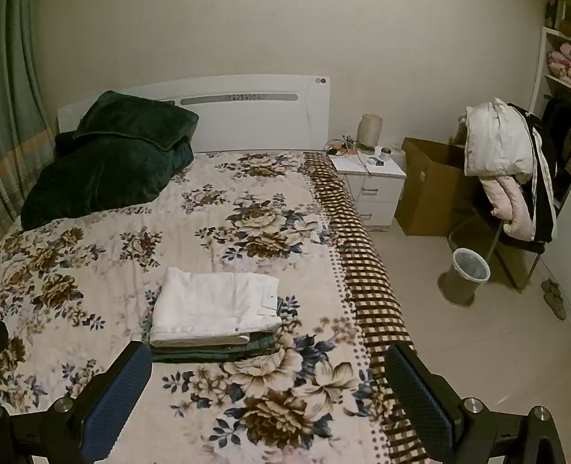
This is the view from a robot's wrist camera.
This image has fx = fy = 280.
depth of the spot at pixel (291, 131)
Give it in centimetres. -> 164.0 cm
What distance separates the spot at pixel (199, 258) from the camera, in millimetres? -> 883 mm
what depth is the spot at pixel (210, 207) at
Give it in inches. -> 44.1 in
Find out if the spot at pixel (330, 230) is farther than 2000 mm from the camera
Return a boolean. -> false
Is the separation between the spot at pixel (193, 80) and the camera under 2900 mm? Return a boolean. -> true
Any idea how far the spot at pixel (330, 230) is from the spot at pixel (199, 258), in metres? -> 0.473 m
